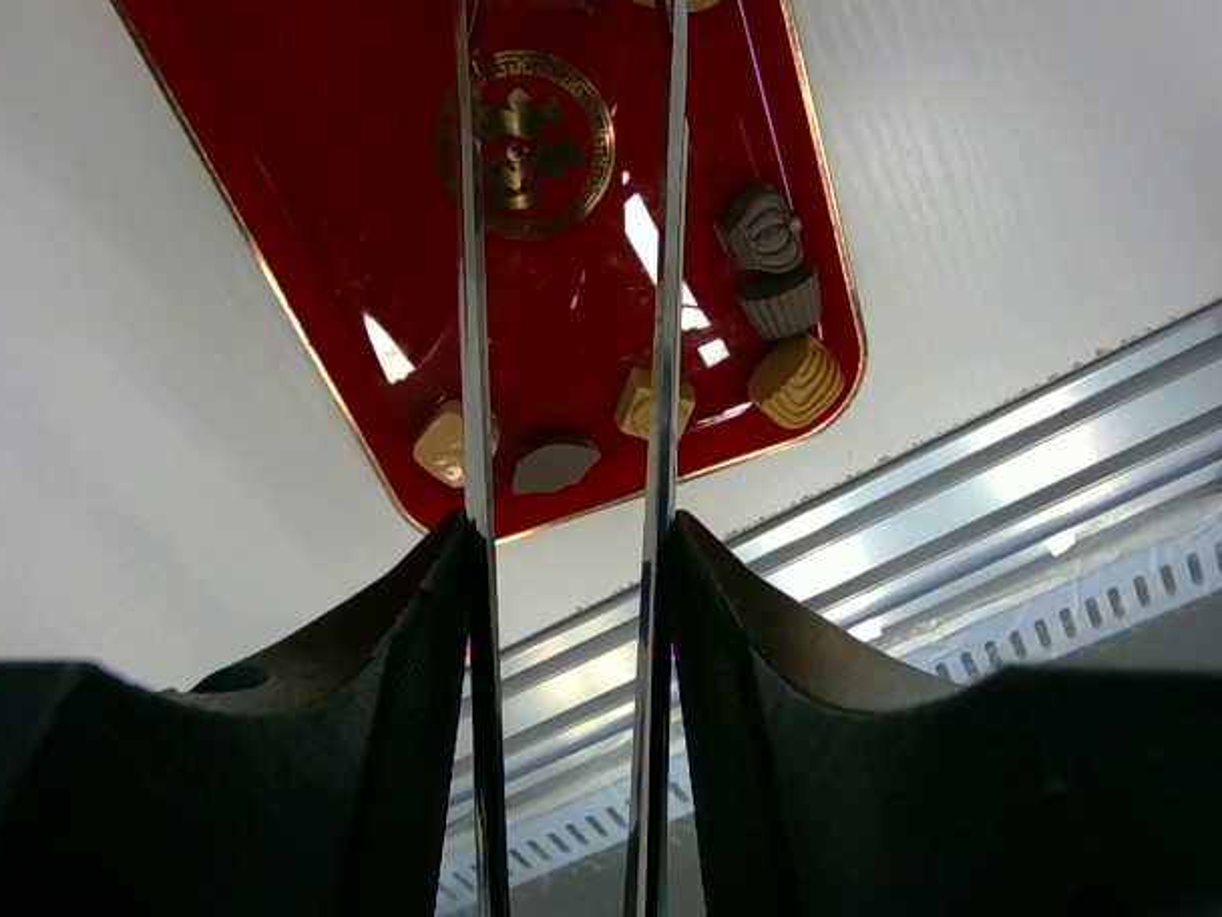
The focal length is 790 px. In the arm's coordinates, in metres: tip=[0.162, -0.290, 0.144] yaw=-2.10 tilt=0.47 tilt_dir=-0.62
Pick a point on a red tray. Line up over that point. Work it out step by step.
Red tray: pixel (306, 67)
Going straight down, the gripper lands at: (555, 339)
Gap right in the image ≈ -0.071 m
Gap up in the image ≈ 0.084 m
Image right, in the arm's axes = (cos(yaw), sin(yaw)) = (cos(-2.10), sin(-2.10)) = (-0.505, -0.863)
Image up, in the arm's axes = (-sin(yaw), cos(yaw)) = (0.863, -0.505)
Move = gap right · image right + gap up · image up = -0.071 · (-0.505, -0.863) + 0.084 · (0.863, -0.505) = (0.108, 0.019) m
New position = tip + move = (0.162, -0.290) + (0.108, 0.019) = (0.270, -0.271) m
Distance to move = √(0.108² + 0.019²) = 0.110 m
Already lined up (within 0.02 m)? 0.110 ≥ 0.02, so no
